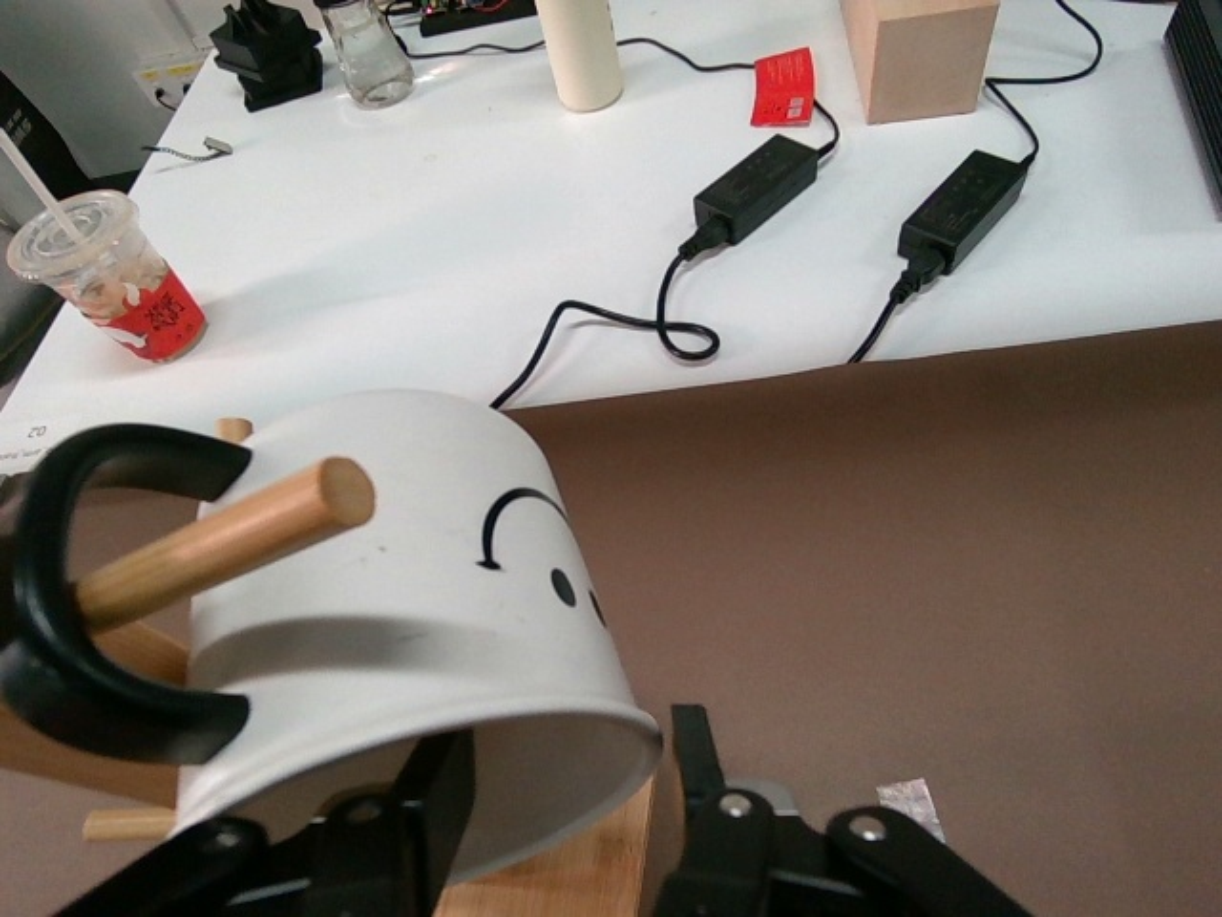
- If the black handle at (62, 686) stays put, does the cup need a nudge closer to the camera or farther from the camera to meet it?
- Closer
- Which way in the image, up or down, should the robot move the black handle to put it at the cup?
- Up
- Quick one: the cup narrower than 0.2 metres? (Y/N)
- Y
